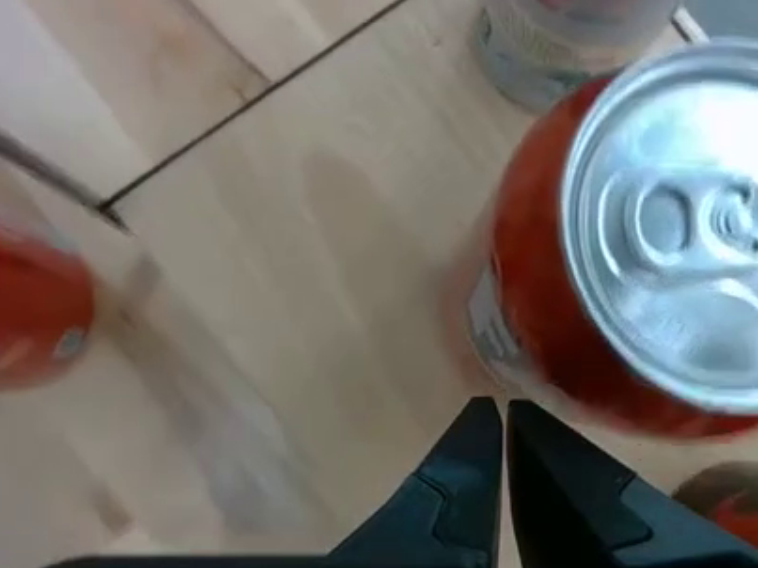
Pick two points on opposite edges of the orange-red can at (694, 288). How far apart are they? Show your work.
Physical span ≈ 7.6 cm
Endpoints: (671, 436), (735, 39)
Span in pixels = √((735 - 671)² + (436 - 39)²) = 402 px
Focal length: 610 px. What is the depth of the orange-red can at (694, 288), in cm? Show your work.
Depth = focal length × physical span / span in pixels = 610 × 7.6 / 402 = 11.5 cm
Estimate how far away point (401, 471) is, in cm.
19.7
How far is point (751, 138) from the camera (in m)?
0.116
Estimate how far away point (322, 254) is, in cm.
20.0
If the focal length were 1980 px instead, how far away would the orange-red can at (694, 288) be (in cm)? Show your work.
Depth = focal length × physical span / span in pixels = 1980 × 7.6 / 402 = 37.4 cm
